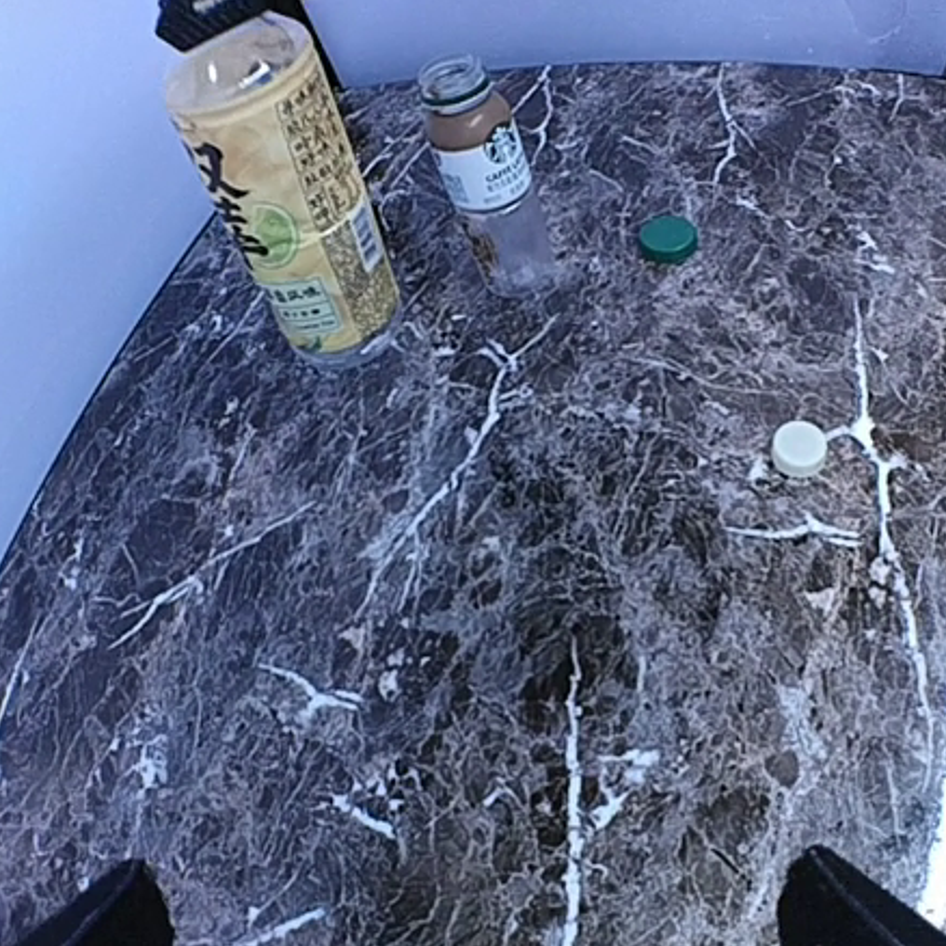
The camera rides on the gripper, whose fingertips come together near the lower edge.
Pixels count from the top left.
Estimate how far the yellow-labelled bottle sits to the left or right of the gripper tips. Answer in centimetres.

left by 7.3 cm

Distance from the jaw tips to the yellow-labelled bottle along the approach axis, in centimetres?

approx. 24.2 cm

Vertical offset of the yellow-labelled bottle w.r.t. gripper axis, end-effector frame. Answer in centimetres.

up by 9.1 cm

